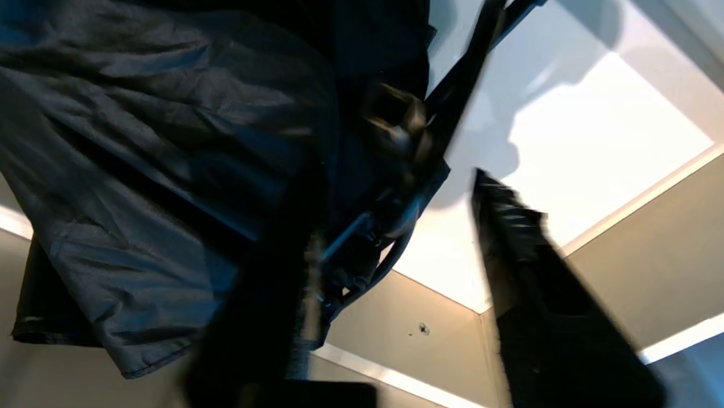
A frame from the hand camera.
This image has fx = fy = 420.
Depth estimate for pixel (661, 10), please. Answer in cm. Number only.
15.5
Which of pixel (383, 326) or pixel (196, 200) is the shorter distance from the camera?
pixel (196, 200)
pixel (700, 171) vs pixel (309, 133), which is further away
pixel (700, 171)
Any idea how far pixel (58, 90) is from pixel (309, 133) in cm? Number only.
6.3
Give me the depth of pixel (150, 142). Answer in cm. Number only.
11.1
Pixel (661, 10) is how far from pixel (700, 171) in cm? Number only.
8.6
